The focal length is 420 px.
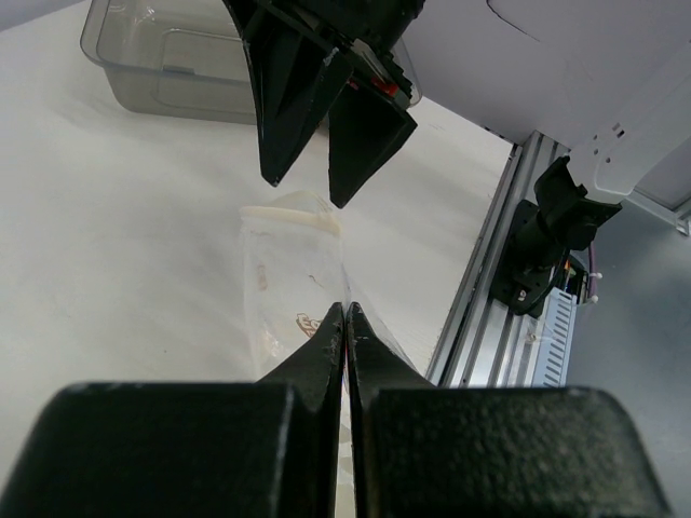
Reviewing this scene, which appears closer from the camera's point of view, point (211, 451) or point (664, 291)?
point (211, 451)

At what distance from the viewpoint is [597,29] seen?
631mm

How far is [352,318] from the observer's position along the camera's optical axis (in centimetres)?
12.9

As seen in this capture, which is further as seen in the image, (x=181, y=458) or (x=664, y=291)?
(x=664, y=291)

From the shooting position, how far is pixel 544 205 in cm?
49.7

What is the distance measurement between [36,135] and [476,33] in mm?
662

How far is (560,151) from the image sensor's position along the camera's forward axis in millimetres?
759

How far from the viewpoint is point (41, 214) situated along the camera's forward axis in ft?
1.421

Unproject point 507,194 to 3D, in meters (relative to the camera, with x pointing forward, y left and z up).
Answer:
(0.654, -0.247, 0.105)

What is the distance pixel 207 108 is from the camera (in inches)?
21.61

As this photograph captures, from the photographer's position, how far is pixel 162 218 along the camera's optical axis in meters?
0.468

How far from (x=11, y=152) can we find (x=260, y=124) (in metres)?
0.398

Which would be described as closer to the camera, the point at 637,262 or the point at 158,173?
the point at 158,173

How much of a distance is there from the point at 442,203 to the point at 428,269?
123 mm

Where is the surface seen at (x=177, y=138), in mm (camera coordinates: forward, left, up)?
(538, 220, 159)

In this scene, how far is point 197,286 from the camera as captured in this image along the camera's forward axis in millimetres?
435

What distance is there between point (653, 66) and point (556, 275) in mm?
369

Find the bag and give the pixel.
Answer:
(289, 275)
